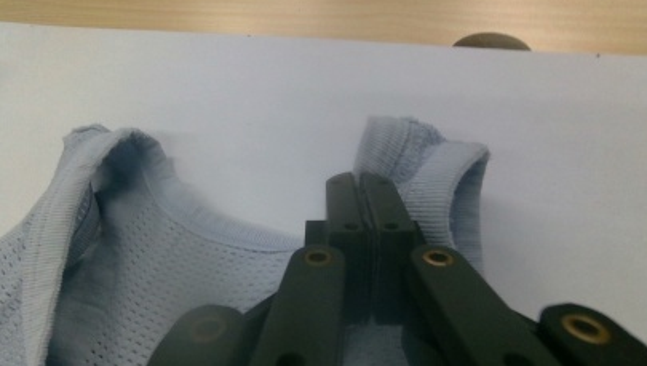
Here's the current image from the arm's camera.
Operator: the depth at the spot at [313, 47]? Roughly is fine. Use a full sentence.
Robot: Looking through the camera, the spot at [313, 47] is about 8 inches away.
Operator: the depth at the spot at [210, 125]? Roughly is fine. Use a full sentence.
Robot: Looking through the camera, the spot at [210, 125] is about 8 inches away.
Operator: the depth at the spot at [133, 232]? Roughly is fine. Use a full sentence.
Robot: Looking through the camera, the spot at [133, 232] is about 6 inches away.
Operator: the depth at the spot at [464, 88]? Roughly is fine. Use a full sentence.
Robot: Looking through the camera, the spot at [464, 88] is about 7 inches away.
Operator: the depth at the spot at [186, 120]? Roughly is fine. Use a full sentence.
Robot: Looking through the camera, the spot at [186, 120] is about 8 inches away.
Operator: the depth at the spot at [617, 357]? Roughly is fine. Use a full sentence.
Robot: Looking through the camera, the spot at [617, 357] is about 2 inches away.
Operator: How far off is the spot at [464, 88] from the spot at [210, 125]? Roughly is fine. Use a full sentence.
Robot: A string stretched from the spot at [210, 125] to the spot at [464, 88] would measure 5 inches.
